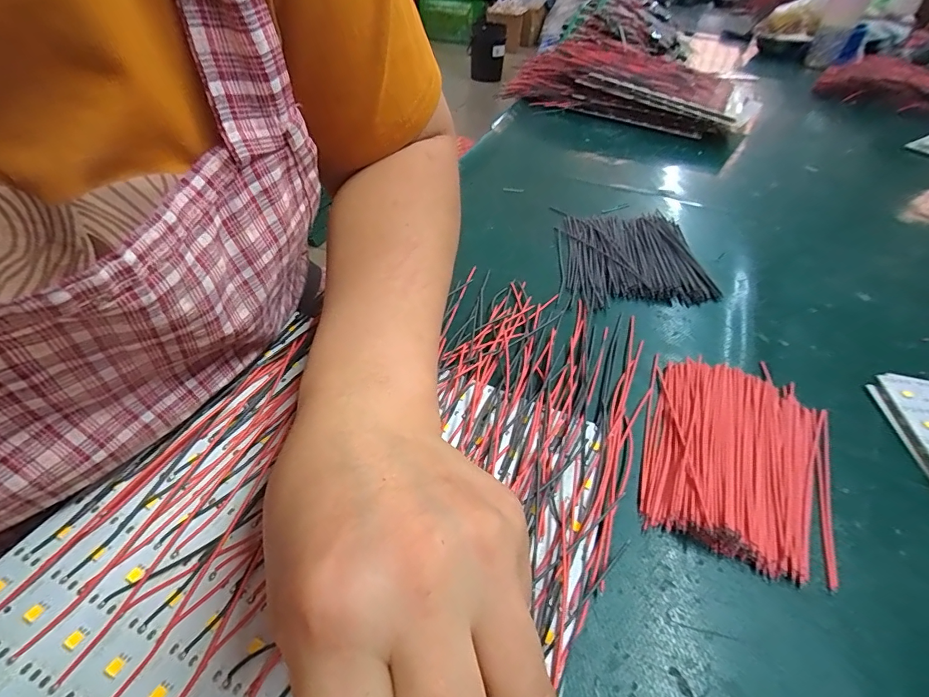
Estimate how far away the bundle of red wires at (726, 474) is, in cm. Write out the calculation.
Endpoints: (763, 362), (763, 575)
True size ≈ 11.4 cm
Apparent size = 575 − 362 = 213 px
Focal length ≈ 450 px
Depth = focal length × true size ÷ apparent size = 450 × 11.4 ÷ 213 = 24.1 cm
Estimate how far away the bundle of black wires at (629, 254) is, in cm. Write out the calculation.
Endpoints: (562, 284), (710, 277)
True size ≈ 12.9 cm
Apparent size = √((710 − 562)² + (284 − 277)²) = 148 px
Depth = focal length × true size ÷ apparent size = 450 × 12.9 ÷ 148 = 39.2 cm
